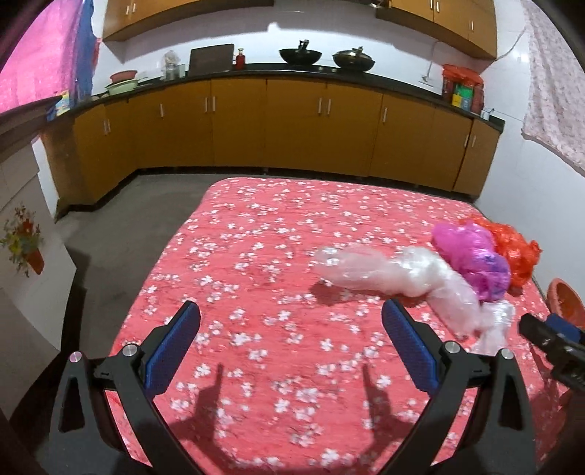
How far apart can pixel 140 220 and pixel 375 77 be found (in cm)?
208.5

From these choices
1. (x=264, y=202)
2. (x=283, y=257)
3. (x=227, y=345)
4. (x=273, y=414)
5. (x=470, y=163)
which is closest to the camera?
(x=273, y=414)

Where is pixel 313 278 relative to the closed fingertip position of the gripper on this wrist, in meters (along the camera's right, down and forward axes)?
(0.020, 0.004, 0.081)

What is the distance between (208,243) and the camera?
242mm

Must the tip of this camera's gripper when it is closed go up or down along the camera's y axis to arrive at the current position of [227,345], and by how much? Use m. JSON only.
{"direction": "down", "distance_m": 0.047}

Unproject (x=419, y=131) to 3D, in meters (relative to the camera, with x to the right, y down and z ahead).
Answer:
(0.895, -0.746, 1.280)

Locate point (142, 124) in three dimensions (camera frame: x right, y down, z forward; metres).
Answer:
(-1.158, -0.870, 1.301)

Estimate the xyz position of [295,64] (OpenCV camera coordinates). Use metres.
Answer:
(0.026, -1.236, 1.265)

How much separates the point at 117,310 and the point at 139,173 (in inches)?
58.00

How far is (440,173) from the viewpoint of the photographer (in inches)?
57.07

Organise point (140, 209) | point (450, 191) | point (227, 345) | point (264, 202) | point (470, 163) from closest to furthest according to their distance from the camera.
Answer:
point (227, 345) < point (264, 202) < point (140, 209) < point (470, 163) < point (450, 191)

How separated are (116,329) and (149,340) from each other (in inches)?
33.34

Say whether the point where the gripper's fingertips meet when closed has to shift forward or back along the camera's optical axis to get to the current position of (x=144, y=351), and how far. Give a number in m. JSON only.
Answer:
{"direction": "back", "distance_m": 0.068}

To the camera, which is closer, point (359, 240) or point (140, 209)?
point (359, 240)

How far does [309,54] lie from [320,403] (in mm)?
1707

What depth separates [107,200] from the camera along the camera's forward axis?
4.273 ft

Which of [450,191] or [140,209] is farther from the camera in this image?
[450,191]

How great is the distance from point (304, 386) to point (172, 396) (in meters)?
0.09

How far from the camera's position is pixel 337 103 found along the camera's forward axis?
1.23m

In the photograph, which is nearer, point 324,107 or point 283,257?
point 283,257

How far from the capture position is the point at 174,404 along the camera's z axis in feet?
0.35

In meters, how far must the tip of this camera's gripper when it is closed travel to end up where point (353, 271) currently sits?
0.07

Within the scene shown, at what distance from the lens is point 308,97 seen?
1223mm

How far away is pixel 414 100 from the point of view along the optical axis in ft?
3.77

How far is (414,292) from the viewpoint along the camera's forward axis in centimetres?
17.7

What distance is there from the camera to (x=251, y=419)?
10.8cm

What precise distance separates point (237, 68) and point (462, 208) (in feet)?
6.29
